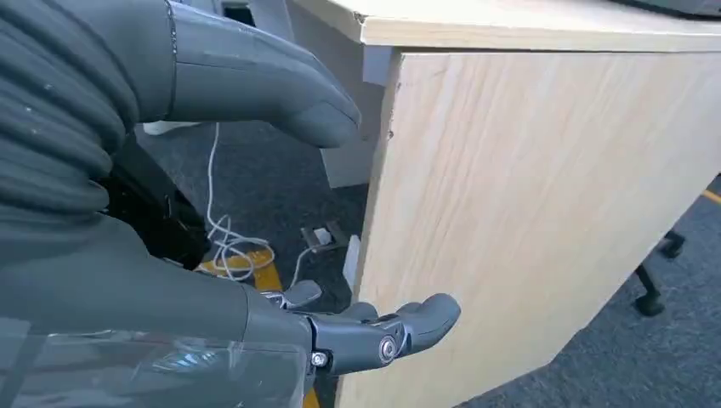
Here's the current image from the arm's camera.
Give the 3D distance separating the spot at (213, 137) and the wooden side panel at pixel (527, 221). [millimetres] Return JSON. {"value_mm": 1323}
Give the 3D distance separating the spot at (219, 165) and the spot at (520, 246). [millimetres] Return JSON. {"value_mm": 1113}
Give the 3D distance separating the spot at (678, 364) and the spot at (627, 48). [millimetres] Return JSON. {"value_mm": 1017}
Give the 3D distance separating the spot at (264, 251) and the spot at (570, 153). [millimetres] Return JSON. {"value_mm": 811}
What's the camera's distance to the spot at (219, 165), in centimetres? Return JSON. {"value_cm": 129.0}
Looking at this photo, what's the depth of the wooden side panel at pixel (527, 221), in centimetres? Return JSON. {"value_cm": 40.2}
